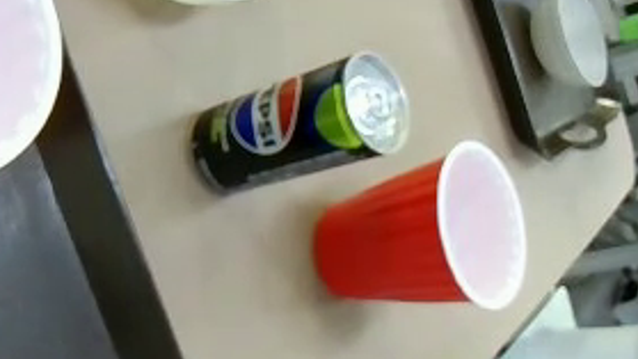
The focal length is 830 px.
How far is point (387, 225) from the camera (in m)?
0.458
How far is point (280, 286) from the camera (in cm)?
50.1
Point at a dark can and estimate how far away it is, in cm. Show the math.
Position in the image: (341, 110)
Edge pixels: (284, 80), (314, 169)
Apparent span = √((314 − 284)² + (169 − 80)²) = 94 px
Real span ≈ 4.8 cm
Depth = focal length × real span / apparent span = 830 × 4.8 / 94 = 42.4 cm
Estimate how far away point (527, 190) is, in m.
0.732
